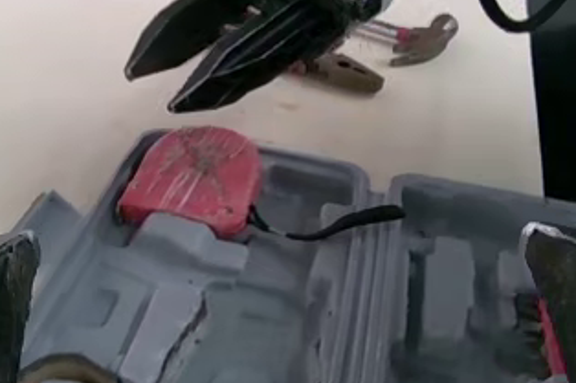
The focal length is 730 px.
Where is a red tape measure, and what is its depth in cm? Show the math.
Location: (191, 173)
Edges: (137, 171), (259, 187)
Span in pixels = sqrt((259 - 137)^2 + (187 - 171)^2) = 123 px
Physical span ≈ 5.7 cm
Distance from the camera = focal length * physical span / span in pixels = 730 * 5.7 / 123 = 33.8 cm
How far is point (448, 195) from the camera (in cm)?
33.4
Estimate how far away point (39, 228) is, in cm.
29.6
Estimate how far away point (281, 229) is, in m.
0.32
